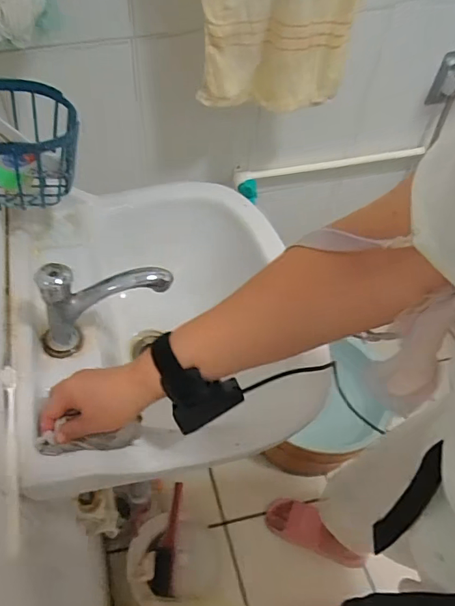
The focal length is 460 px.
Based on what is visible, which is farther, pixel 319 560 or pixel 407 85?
pixel 319 560

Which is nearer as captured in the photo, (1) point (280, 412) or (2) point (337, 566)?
(1) point (280, 412)

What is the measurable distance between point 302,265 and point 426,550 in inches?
10.65

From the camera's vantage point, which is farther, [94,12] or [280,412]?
[94,12]

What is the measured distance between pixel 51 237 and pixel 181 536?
29.49 inches

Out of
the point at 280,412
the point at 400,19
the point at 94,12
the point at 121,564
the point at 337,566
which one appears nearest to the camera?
the point at 280,412

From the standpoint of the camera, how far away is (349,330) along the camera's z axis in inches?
14.63

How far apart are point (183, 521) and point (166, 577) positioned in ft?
0.40

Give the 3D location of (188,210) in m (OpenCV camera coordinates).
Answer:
(-0.068, -0.153, 0.745)

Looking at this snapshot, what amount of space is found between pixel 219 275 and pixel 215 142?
45.6 centimetres

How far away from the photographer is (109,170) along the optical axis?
3.312ft

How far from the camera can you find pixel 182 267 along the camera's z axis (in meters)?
0.72

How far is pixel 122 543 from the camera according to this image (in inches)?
43.17

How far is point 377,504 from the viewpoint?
0.73 m

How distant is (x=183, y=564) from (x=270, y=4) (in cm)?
109.3

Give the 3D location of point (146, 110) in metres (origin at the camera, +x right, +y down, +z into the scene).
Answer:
(-0.173, -0.404, 0.934)

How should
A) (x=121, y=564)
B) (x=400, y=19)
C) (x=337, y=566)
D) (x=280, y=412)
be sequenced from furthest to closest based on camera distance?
(x=337, y=566), (x=121, y=564), (x=400, y=19), (x=280, y=412)

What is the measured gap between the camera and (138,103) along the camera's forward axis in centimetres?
91.1

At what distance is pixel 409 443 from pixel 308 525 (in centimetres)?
60.0

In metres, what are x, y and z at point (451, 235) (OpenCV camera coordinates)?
(0.122, -0.038, 0.270)

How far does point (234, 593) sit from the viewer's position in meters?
1.07

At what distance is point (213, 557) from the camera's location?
1.09 m

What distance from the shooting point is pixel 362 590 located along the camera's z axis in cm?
114.5
